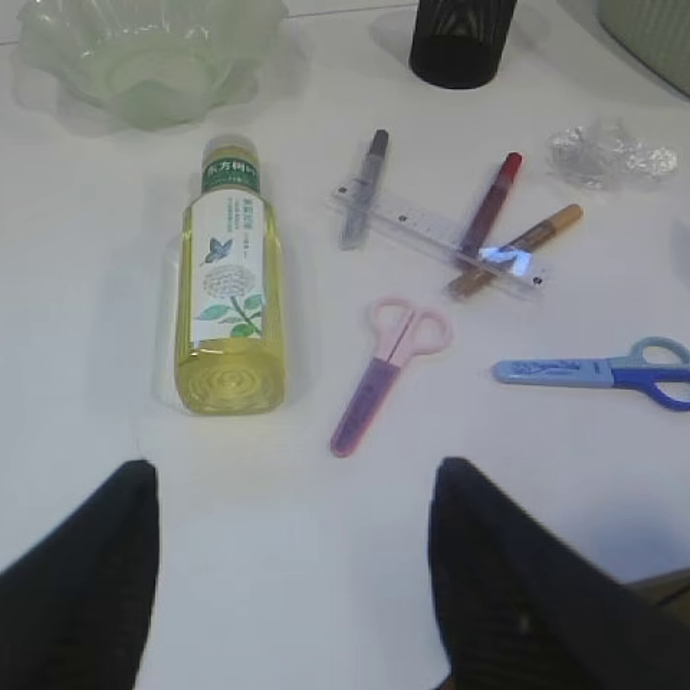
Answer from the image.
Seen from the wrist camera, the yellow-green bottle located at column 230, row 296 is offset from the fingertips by 3.2 cm to the left.
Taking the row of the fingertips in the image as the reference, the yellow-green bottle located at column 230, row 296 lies above it.
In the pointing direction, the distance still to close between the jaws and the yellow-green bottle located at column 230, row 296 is 26.4 cm.
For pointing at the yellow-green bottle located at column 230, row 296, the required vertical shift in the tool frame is down.
